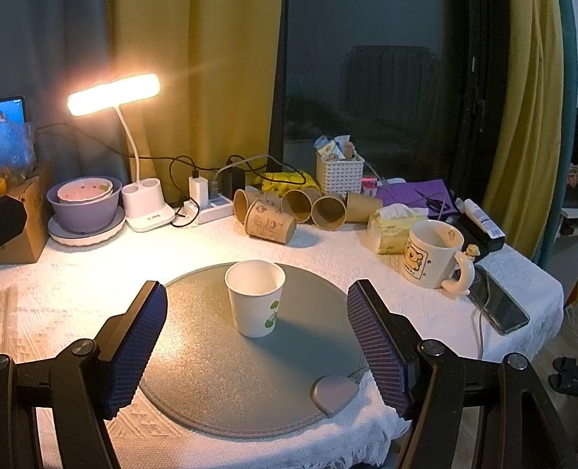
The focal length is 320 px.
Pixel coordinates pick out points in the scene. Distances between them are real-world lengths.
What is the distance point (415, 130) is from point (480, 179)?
1.114 ft

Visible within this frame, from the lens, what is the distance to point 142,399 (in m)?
0.286

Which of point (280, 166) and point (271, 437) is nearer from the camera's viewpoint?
point (271, 437)

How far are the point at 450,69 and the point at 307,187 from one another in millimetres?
886

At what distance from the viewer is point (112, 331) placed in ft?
0.276

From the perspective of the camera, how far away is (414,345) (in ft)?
0.288

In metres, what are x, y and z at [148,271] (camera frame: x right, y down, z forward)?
(-0.232, 0.067, 0.488)

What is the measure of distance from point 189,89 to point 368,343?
2.097 ft

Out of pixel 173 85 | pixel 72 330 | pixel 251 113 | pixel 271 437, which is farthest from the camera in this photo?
pixel 251 113

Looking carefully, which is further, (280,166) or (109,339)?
(280,166)

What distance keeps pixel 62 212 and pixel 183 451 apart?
0.481 metres

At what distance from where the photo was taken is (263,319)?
372 mm

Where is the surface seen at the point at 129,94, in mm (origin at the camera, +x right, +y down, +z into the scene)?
(-251, -219, 417)

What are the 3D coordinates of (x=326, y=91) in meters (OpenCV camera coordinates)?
(0.117, -0.415, 0.852)

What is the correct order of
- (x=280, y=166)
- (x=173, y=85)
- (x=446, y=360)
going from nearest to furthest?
(x=446, y=360)
(x=173, y=85)
(x=280, y=166)

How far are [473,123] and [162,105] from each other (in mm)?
1098

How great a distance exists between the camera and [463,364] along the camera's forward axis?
0.075 metres

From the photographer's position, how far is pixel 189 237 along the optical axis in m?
0.601

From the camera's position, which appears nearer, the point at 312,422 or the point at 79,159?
the point at 312,422

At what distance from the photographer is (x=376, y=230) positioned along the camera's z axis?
58.3 cm

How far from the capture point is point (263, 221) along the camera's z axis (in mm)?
581

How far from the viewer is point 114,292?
0.428 metres

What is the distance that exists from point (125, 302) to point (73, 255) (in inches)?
7.14
